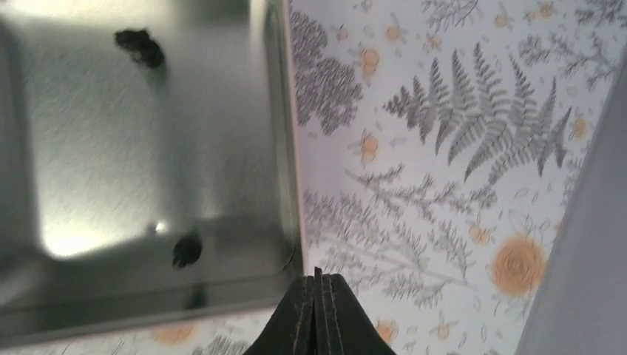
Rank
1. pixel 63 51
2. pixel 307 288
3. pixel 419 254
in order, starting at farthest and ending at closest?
pixel 419 254
pixel 63 51
pixel 307 288

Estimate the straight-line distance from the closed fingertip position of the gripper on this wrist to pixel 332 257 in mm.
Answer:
124

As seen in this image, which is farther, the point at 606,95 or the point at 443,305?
the point at 606,95

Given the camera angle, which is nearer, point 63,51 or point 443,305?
point 63,51

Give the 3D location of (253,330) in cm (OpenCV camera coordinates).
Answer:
(-4.1, 9.9, 20.9)

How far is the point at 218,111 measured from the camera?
200 mm

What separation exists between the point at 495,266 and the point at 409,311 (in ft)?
0.254

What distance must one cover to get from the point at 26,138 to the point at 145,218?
79 millimetres

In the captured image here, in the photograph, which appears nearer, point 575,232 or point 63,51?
point 63,51

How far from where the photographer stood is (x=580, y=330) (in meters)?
0.241

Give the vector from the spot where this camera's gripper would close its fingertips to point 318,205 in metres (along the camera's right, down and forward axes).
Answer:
(0.000, -0.017, 0.119)

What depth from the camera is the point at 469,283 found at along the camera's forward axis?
0.238m

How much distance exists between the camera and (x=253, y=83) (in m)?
0.204

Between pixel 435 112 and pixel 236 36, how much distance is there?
146 millimetres

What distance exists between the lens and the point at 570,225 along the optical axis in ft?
0.834

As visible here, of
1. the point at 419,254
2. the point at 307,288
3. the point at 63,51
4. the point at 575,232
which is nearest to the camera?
the point at 307,288

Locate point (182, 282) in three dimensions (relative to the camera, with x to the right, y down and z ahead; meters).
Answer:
(-0.084, 0.064, 0.199)

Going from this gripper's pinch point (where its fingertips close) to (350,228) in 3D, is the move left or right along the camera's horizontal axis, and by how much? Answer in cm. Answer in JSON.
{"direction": "right", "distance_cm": 2.2}

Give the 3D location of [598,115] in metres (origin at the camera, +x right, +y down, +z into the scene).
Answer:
(0.232, -0.053, 0.257)

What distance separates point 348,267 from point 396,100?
0.121 m

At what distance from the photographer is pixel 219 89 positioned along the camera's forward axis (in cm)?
20.0

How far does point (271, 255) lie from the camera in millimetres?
209

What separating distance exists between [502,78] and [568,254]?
0.498ft

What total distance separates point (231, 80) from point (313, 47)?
0.191ft

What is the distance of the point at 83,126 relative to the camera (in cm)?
18.6

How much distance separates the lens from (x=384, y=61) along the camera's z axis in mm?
221

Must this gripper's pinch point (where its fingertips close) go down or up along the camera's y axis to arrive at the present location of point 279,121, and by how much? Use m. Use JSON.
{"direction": "up", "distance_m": 0.072}
